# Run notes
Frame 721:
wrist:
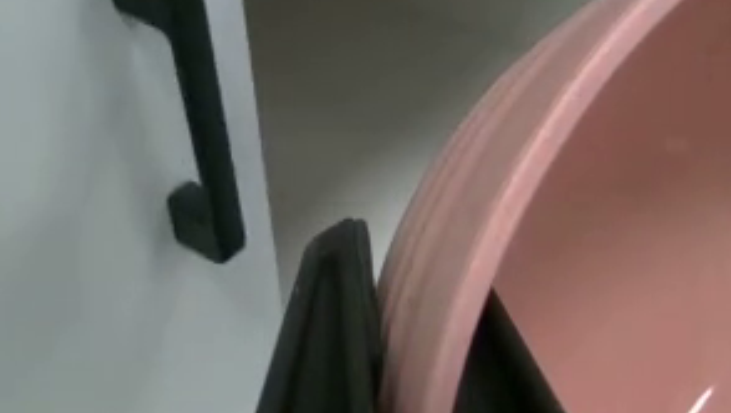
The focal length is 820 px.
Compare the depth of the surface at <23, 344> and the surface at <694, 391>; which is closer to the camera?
surface at <694, 391>
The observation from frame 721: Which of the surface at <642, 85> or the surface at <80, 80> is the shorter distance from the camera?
surface at <642, 85>
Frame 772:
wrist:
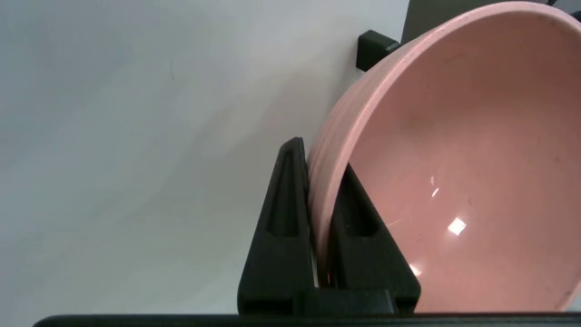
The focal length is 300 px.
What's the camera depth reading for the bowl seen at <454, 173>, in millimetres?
167
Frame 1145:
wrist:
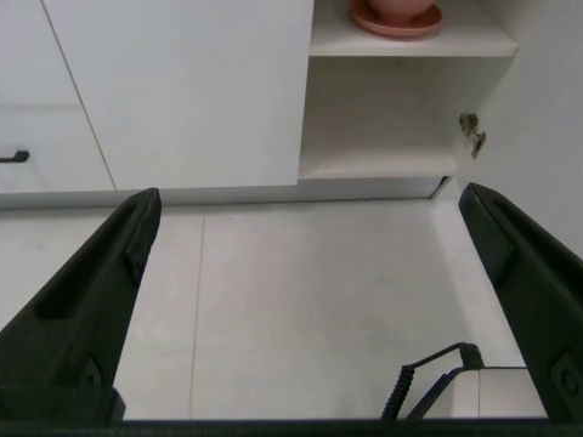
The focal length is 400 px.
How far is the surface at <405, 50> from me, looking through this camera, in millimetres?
690
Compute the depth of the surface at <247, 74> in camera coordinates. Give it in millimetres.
676
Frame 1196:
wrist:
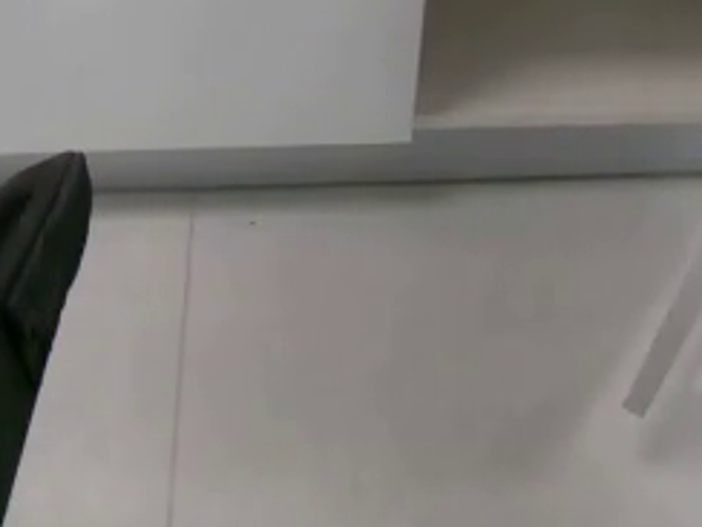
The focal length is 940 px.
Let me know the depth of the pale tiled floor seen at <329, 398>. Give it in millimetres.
827
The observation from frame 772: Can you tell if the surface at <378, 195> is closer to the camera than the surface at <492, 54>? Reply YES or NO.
NO.
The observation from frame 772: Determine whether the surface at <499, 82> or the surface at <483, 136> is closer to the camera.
surface at <499, 82>
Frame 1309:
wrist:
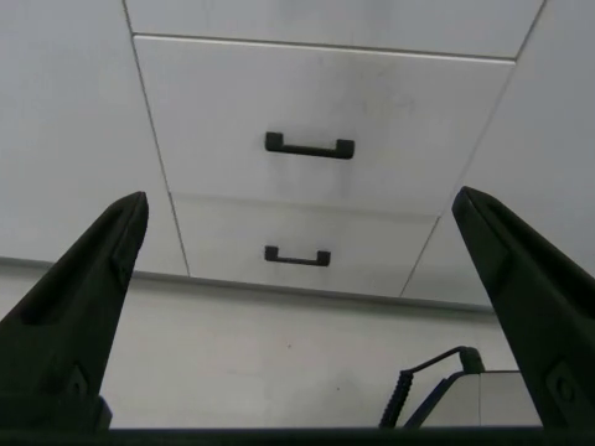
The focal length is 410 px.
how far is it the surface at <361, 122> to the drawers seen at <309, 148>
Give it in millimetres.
61
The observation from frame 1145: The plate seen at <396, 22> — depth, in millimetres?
728
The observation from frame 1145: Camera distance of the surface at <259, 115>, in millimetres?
740
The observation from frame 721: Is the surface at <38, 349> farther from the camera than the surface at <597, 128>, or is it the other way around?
surface at <38, 349>
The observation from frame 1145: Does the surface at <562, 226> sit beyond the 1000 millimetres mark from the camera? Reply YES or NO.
NO.
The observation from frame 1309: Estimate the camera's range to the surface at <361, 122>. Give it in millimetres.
435
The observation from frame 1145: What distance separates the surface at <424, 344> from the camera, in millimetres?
769
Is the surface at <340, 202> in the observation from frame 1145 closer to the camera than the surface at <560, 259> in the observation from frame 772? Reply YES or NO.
NO.
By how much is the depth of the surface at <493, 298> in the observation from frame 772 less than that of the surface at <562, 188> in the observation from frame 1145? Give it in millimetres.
494
